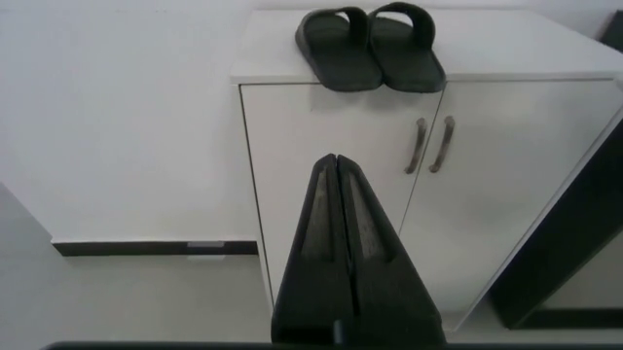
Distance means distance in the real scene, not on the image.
Calculate the distance from pixel (576, 86) to pixel (346, 112). Roughly is fine. 219 mm
For this image, determine the depth of pixel (206, 262). Roughly is fine. 785 mm
closer one? pixel (450, 114) / pixel (204, 312) Pixel (450, 114)
